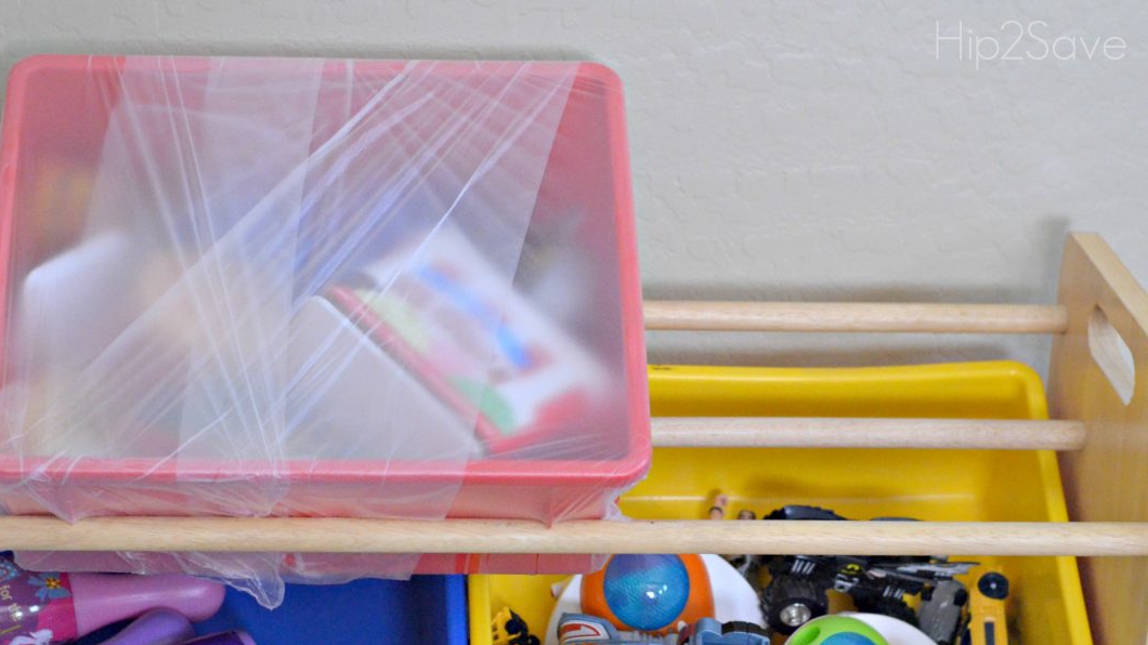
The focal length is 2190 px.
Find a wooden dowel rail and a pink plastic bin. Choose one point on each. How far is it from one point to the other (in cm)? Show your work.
Wooden dowel rail: pixel (853, 317), depth: about 155.0 cm
Pink plastic bin: pixel (314, 487), depth: about 133.2 cm
Gap in the image plane: about 38.1 cm
Depth gap = 155.0 - 133.2 = 21.8 cm
Total distance = sqrt(gap in the image plane^2 + depth gap^2) = sqrt(38.1^2 + 21.8^2) = 43.9 cm
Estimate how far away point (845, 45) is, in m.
1.570
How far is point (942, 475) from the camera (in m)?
1.707
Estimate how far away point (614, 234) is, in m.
1.442
